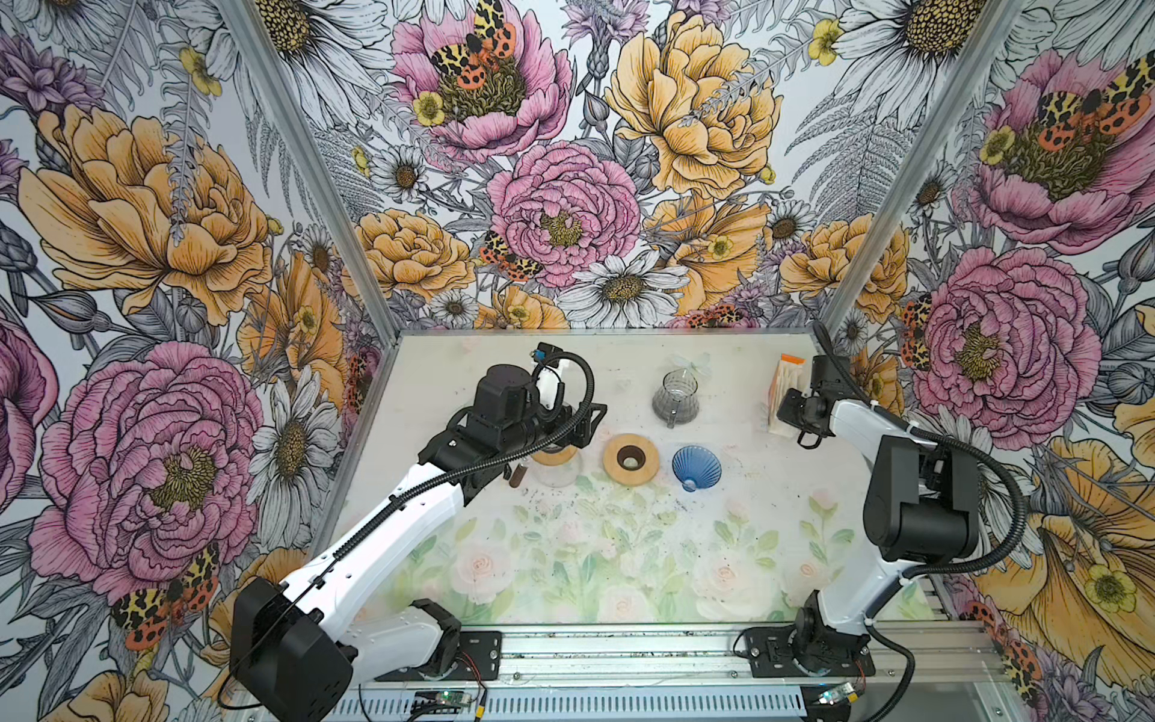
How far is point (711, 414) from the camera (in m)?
1.085
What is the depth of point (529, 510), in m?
0.917
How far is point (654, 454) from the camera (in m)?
0.980
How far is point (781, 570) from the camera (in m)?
0.844
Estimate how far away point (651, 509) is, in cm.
91.9
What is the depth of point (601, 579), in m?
0.838
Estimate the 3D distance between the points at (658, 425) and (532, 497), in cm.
32.6
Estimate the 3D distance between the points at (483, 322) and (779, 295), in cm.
79.7
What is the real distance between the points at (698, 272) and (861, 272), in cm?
38.8
